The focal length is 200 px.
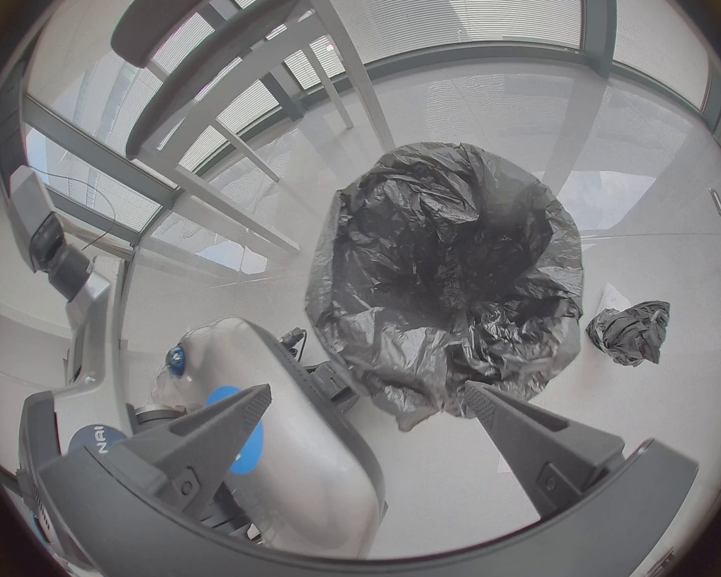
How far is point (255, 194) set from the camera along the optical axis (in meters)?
0.71

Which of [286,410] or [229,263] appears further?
[229,263]

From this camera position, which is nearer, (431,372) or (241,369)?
(431,372)

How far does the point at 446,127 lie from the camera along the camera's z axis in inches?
17.90

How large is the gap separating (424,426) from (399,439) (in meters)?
0.05

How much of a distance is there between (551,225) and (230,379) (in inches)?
13.82

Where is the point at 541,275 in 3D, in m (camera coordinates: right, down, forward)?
(0.147, -0.010, 0.131)

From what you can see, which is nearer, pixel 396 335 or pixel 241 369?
pixel 396 335

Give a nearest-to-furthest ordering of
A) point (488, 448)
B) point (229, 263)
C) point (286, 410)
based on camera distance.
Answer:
point (286, 410) < point (488, 448) < point (229, 263)

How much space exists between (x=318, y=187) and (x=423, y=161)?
48.1 cm

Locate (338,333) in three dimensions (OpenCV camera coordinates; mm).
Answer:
(-18, 36, 164)

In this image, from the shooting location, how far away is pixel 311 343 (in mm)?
447

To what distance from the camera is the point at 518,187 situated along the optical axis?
141 millimetres

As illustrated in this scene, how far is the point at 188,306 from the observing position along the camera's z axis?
70.8 cm

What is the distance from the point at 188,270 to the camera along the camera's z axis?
0.78 meters

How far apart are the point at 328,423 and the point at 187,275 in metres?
0.98

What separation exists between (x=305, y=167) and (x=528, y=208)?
68.6cm

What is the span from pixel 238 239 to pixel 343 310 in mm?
676

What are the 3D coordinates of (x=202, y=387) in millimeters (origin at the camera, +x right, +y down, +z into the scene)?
(-195, 122, 199)

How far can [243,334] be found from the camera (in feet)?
0.80

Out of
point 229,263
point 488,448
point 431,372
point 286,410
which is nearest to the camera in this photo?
point 431,372

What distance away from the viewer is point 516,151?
361mm

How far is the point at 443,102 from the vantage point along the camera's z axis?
48.2 centimetres
